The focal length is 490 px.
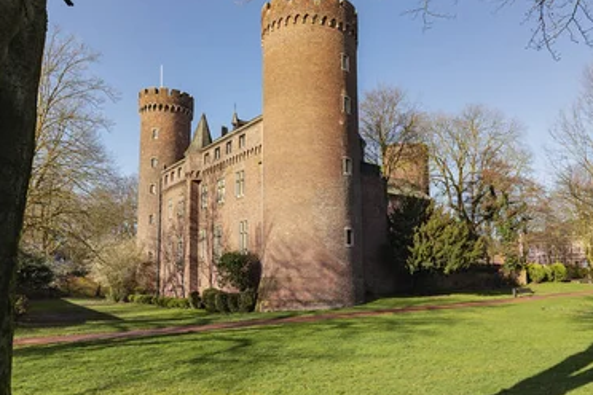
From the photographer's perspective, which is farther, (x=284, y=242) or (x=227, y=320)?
(x=284, y=242)

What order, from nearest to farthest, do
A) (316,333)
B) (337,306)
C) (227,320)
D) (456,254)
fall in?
(316,333) → (227,320) → (337,306) → (456,254)

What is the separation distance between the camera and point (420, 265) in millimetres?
30067

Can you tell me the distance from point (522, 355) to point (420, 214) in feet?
69.9

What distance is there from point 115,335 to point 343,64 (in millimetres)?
18357

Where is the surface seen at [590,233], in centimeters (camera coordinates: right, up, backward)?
(2896, -351, -4576)

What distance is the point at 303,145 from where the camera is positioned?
2628cm

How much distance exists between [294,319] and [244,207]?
12.6 meters

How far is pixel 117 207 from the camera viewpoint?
29.6 metres

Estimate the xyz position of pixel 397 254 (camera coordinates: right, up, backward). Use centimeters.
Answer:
(667, -373, -3135)

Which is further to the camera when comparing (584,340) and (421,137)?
(421,137)

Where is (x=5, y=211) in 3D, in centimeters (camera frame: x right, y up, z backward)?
(-120, -6, -214)

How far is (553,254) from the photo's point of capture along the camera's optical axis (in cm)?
6205

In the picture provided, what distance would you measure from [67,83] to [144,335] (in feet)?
42.8

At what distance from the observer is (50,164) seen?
2268 centimetres

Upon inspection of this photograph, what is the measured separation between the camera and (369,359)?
10919mm

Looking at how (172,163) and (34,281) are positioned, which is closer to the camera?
(34,281)

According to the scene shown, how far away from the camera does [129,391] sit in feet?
27.4

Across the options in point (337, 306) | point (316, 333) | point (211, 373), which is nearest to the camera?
point (211, 373)

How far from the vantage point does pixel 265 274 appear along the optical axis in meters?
26.2

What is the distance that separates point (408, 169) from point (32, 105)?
4287 cm

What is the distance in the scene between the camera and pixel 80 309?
1159 inches

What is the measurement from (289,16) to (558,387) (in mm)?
24043
